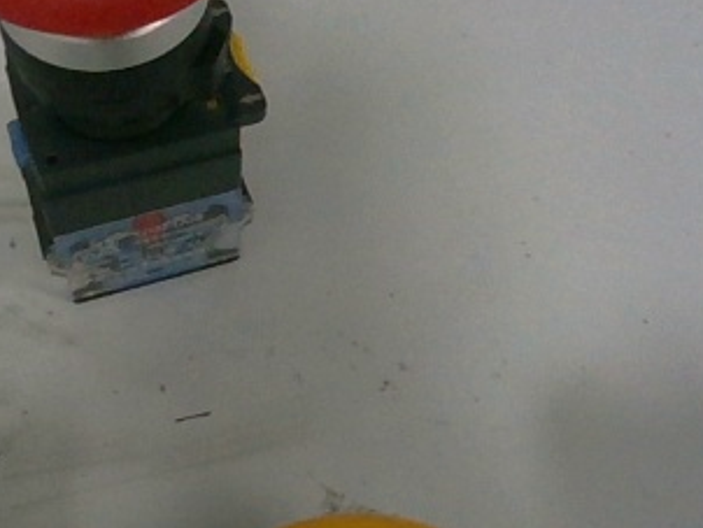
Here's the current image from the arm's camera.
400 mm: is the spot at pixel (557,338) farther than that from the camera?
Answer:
no
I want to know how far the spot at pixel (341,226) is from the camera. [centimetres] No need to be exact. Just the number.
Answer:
18
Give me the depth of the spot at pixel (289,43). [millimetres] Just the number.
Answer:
199
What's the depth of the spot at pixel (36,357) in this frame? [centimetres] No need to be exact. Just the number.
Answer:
16
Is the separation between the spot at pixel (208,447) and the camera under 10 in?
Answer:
yes
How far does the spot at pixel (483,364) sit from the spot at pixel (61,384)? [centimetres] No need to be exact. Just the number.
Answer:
8
